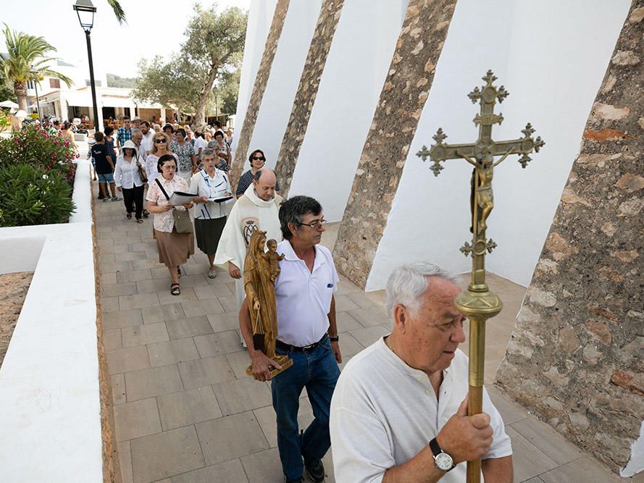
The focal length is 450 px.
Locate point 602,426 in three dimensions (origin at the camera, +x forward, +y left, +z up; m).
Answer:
(3.19, -1.94, -1.29)

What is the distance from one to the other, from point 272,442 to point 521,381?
2074mm

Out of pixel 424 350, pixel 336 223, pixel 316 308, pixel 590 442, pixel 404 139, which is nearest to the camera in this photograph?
pixel 424 350

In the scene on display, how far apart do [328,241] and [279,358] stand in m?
5.84

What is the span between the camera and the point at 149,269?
6.86 metres

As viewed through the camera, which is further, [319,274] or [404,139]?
[404,139]

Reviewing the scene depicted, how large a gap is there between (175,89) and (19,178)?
20.5 metres

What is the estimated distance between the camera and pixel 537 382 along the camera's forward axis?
11.9ft

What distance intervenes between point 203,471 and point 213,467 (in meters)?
0.07

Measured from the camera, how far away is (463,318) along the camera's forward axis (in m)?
1.53

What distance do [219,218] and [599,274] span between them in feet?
14.6

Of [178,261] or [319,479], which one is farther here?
[178,261]

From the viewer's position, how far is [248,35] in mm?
15500

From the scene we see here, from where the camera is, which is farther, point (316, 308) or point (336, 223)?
point (336, 223)

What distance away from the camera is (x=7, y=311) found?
12.7ft

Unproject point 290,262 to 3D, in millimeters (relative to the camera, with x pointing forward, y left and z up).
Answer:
(2705, 188, -126)

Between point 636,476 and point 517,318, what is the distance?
1.27 meters

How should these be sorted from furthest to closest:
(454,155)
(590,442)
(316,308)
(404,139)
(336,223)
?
(336,223) → (404,139) → (590,442) → (316,308) → (454,155)

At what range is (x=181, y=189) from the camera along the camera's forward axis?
5.90 metres

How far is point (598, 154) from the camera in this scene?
11.0ft

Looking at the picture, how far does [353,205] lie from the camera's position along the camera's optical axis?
6577mm

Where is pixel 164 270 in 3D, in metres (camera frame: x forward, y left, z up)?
(6.84, 2.40, -0.44)

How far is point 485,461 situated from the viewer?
64.7 inches
